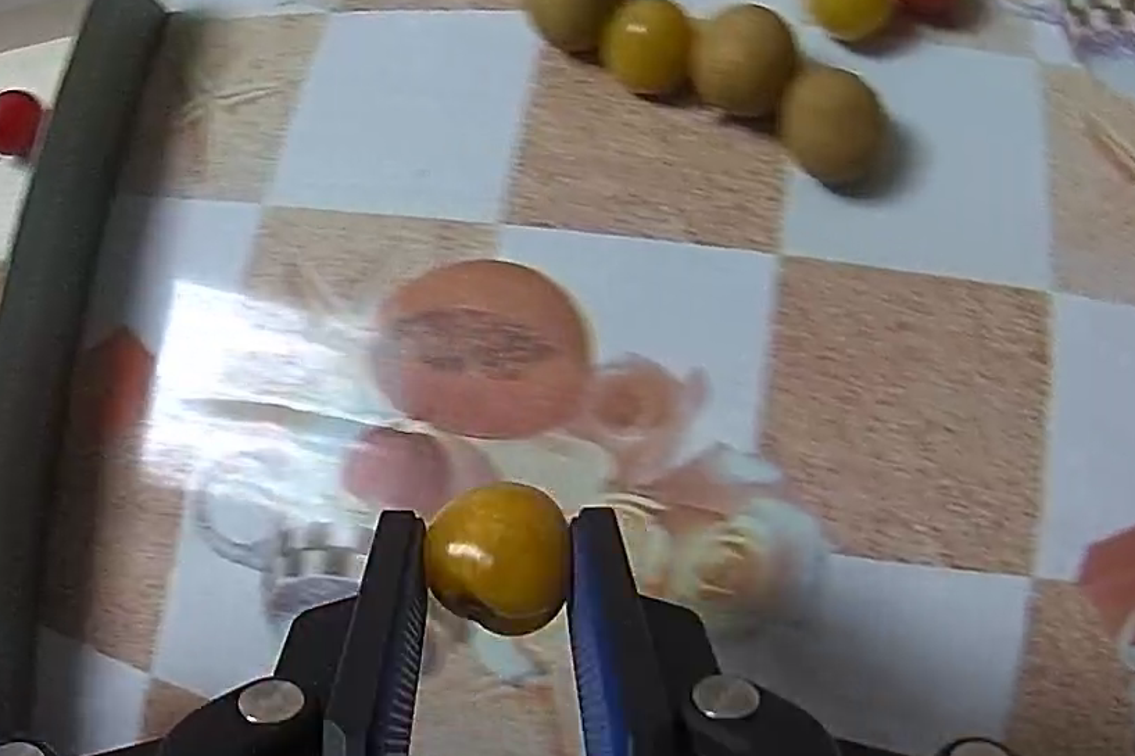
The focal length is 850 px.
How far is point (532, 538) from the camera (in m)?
0.11
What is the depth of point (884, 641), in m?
0.15
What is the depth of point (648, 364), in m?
0.18
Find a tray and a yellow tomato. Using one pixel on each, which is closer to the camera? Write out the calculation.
Tray: pixel (56, 239), depth ≈ 21.3 cm
Yellow tomato: pixel (496, 558), depth ≈ 11.2 cm
Depths: 11.2 < 21.3
Closer: yellow tomato
